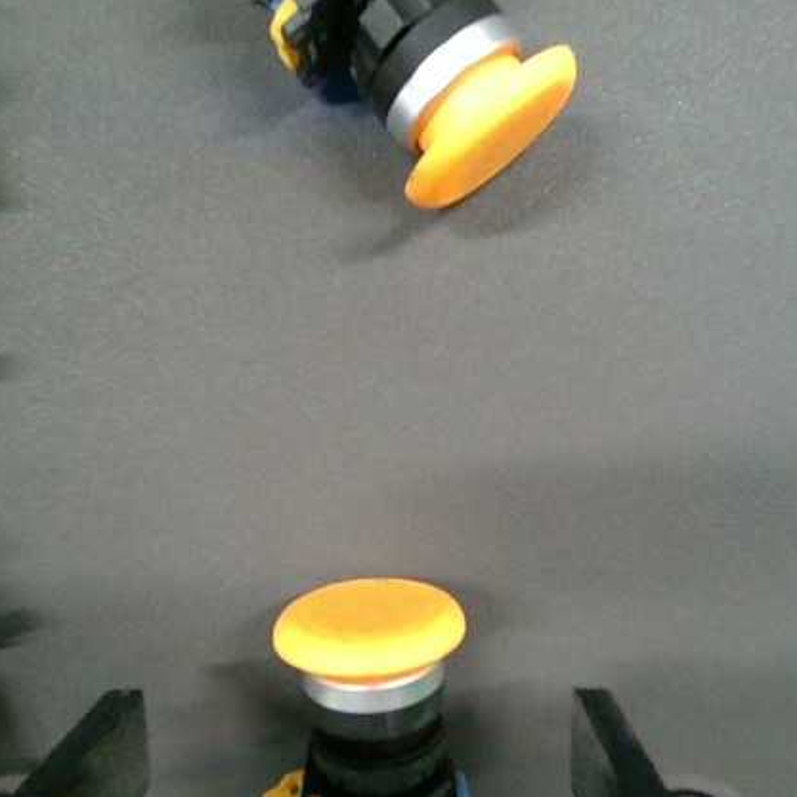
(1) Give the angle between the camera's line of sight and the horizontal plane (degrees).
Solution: 87°
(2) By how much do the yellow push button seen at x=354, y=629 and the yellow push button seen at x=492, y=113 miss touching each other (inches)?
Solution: 3.1 inches
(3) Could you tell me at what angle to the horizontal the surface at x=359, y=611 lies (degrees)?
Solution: 79°
